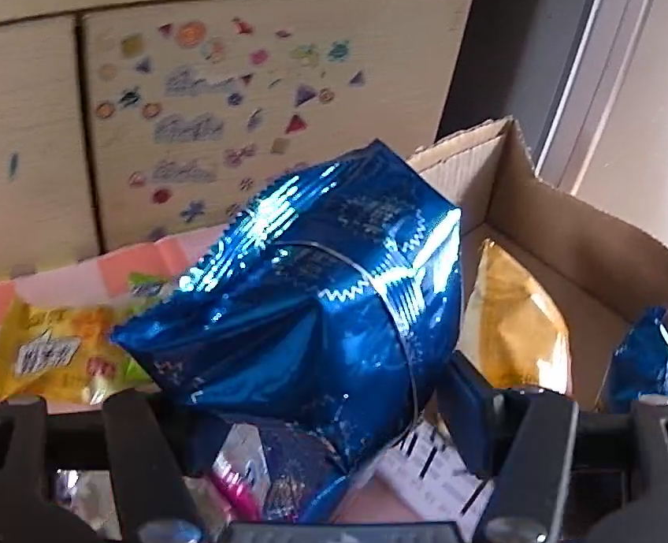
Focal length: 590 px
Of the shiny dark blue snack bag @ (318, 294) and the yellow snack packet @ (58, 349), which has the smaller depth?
shiny dark blue snack bag
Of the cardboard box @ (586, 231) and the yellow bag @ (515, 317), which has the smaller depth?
yellow bag
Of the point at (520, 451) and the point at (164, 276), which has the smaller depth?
point at (520, 451)
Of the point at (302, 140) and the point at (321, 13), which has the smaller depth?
point at (321, 13)
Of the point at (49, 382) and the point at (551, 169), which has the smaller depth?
point at (49, 382)
